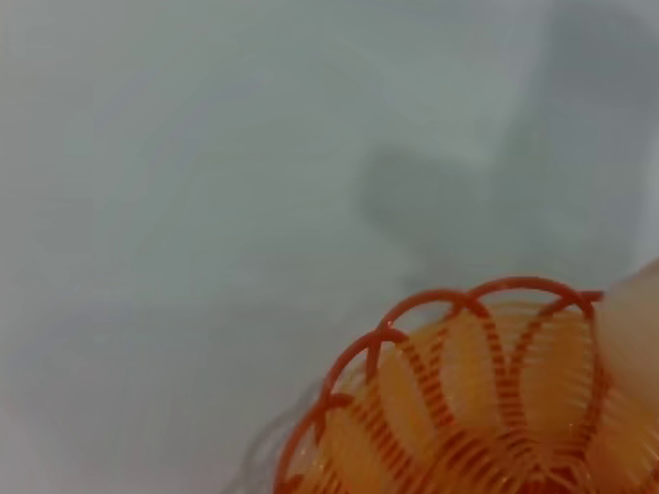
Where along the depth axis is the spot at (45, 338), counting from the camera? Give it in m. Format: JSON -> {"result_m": 0.335}
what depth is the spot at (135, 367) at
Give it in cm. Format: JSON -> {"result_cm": 33.6}
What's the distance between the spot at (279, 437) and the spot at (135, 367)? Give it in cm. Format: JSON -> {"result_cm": 4.9}
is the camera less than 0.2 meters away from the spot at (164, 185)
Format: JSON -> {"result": false}
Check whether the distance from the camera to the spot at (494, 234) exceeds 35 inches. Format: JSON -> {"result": false}
